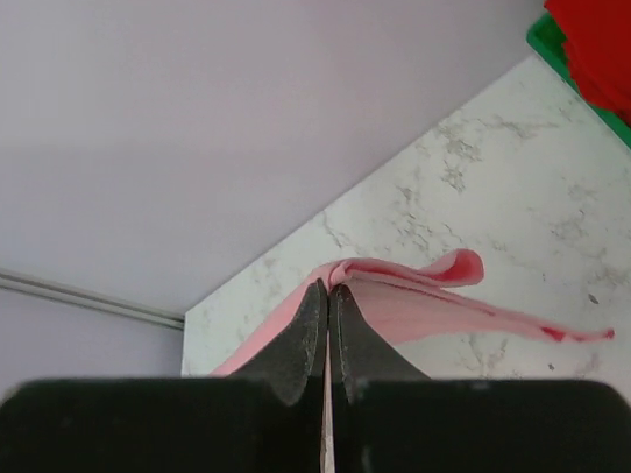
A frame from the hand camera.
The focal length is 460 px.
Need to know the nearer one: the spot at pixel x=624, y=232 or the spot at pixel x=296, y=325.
The spot at pixel x=296, y=325
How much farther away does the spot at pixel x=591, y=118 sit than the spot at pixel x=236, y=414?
18.6 inches
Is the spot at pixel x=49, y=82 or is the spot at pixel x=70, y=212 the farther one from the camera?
The spot at pixel x=70, y=212
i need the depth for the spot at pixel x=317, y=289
5.4 inches
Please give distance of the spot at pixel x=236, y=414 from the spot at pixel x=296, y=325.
2.9 inches
